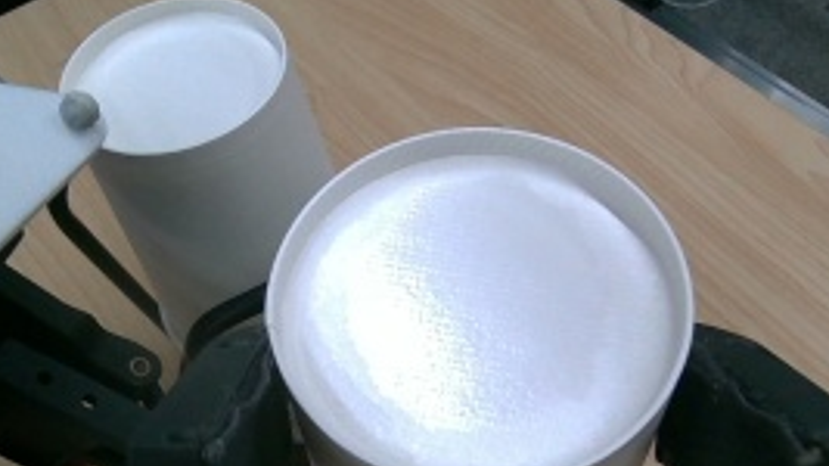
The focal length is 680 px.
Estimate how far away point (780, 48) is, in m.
1.306
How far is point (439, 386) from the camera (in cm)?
8.5
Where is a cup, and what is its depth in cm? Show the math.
Position in the image: (209, 166)
Edge pixels: (108, 198), (308, 104)
Size in the image = √((308 - 108)² + (198 - 104)²) = 221 px
Real size ≈ 5.4 cm
Distance = focal length · real size / size in the image = 680 · 5.4 / 221 = 16.6 cm
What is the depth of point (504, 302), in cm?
9.0
